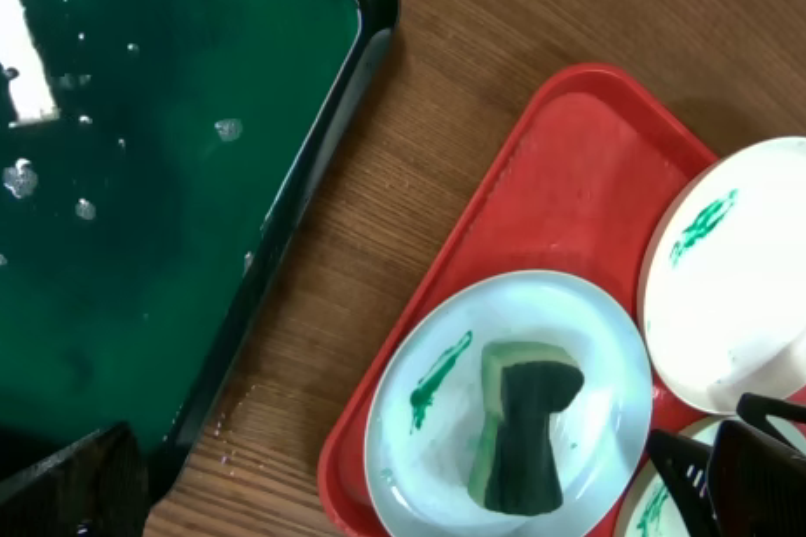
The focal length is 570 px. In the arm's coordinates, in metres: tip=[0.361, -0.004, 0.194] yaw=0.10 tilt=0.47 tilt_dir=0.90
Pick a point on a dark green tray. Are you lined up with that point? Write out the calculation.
Dark green tray: pixel (81, 231)
Spot straight below the gripper: (291, 267)
Error right in the picture ≈ -0.093 m
Error up in the picture ≈ 0.022 m
Picture right, in the arm's axes = (cos(yaw), sin(yaw)) = (cos(0.10), sin(0.10)) = (0.995, 0.100)
Picture up, in the arm's axes = (-sin(yaw), cos(yaw)) = (-0.100, 0.995)
Move = error right × picture right + error up × picture up = -0.093 × (0.995, 0.100) + 0.022 × (-0.100, 0.995) = (-0.095, 0.013) m
New position = tip + move = (0.361, -0.004) + (-0.095, 0.013) = (0.266, 0.009) m
Length of the move = √((-0.095)² + 0.013²) = 0.096 m
Lined up (within 0.02 m)? 0.096 ≥ 0.02, so no
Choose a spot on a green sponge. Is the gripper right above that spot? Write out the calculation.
Green sponge: pixel (529, 372)
Spot straight below the gripper: (291, 267)
Error right in the picture ≈ 0.120 m
Error up in the picture ≈ -0.056 m
Picture right, in the arm's axes = (cos(yaw), sin(yaw)) = (cos(0.10), sin(0.10)) = (0.995, 0.100)
Picture up, in the arm's axes = (-sin(yaw), cos(yaw)) = (-0.100, 0.995)
Move = error right × picture right + error up × picture up = 0.120 × (0.995, 0.100) + (-0.056) × (-0.100, 0.995) = (0.125, -0.044) m
New position = tip + move = (0.361, -0.004) + (0.125, -0.044) = (0.486, -0.048) m
Length of the move = √(0.125² + (-0.044)²) = 0.133 m
Lined up (within 0.02 m)? 0.133 ≥ 0.02, so no
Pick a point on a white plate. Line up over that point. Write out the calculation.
White plate: pixel (545, 305)
Spot straight below the gripper: (291, 267)
Error right in the picture ≈ 0.145 m
Error up in the picture ≈ -0.028 m
Picture right, in the arm's axes = (cos(yaw), sin(yaw)) = (cos(0.10), sin(0.10)) = (0.995, 0.100)
Picture up, in the arm's axes = (-sin(yaw), cos(yaw)) = (-0.100, 0.995)
Move = error right × picture right + error up × picture up = 0.145 × (0.995, 0.100) + (-0.028) × (-0.100, 0.995) = (0.147, -0.013) m
New position = tip + move = (0.361, -0.004) + (0.147, -0.013) = (0.508, -0.017) m
Length of the move = √(0.147² + (-0.013)²) = 0.148 m
Lined up before the move (within 0.02 m)? 0.148 ≥ 0.02, so no
